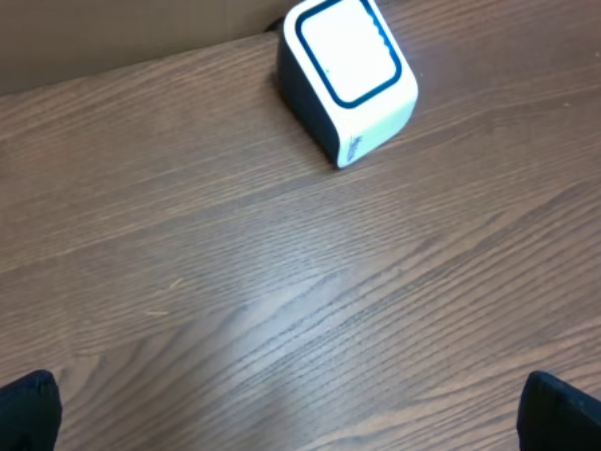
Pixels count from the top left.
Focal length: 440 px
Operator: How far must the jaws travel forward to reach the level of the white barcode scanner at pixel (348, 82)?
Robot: 303 mm
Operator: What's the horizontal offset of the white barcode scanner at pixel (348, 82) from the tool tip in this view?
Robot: right: 53 mm
